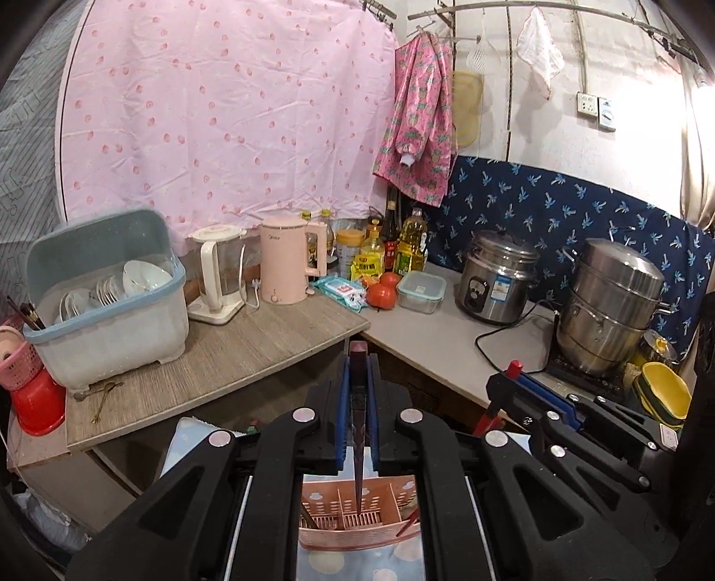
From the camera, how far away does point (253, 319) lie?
68.7cm

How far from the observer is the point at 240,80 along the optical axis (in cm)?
54.7

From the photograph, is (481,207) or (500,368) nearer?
(500,368)

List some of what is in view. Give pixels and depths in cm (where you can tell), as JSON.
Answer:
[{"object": "stacked steel steamer pot", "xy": [608, 304]}, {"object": "pink divided utensil holder", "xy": [331, 528]}, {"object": "rice cooker", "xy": [498, 282], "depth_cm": 73.7}, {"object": "white blender jug", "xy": [219, 277], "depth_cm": 63.8}, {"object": "blue-lidded dish drainer", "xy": [112, 295]}, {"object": "dark brown chopstick", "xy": [358, 429]}]

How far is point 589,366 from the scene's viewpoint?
0.51 metres

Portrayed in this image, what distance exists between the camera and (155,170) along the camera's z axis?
0.49 meters

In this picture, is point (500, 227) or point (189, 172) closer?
point (189, 172)

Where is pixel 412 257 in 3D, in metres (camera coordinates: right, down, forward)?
(0.205, -0.124, 1.020)

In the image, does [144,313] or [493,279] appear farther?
[493,279]

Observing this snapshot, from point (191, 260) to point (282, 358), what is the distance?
40.3 cm

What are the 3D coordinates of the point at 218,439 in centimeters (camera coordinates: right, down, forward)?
(-3.9, 4.1, 6.1)

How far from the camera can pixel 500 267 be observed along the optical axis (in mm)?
731

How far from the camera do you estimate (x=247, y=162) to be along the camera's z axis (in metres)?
0.69

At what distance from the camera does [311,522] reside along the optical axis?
0.844 ft

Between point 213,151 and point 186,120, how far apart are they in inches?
5.01

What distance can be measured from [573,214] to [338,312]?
0.88 metres

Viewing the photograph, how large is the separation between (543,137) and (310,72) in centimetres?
91.0

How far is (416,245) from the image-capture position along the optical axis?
102.2 centimetres
